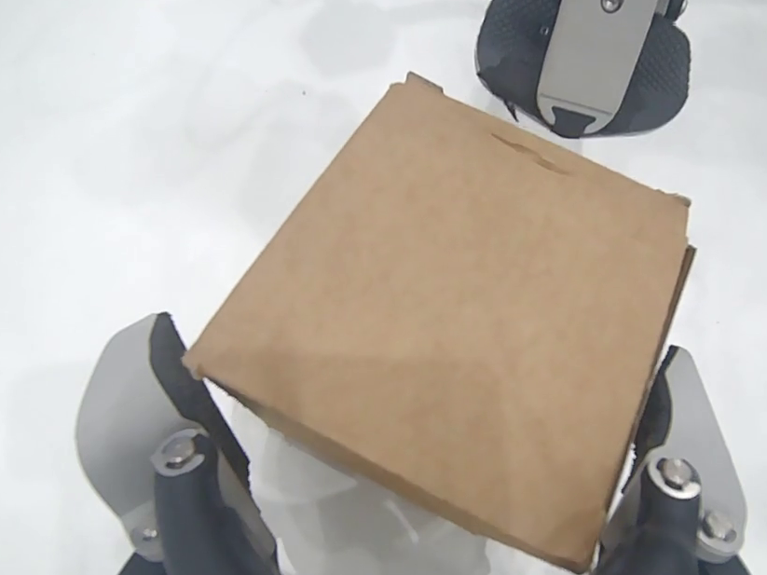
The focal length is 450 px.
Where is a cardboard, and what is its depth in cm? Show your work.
Location: (457, 316)
Opposite edges: (280, 229), (644, 395)
Size in pixels = √((644 − 280)² + (395 − 229)²) = 400 px
True size ≈ 8.5 cm
Depth = focal length × true size ÷ size in pixels = 450 × 8.5 ÷ 400 = 9.6 cm
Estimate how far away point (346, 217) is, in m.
0.099
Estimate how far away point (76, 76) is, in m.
0.186
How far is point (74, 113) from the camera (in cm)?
18.0
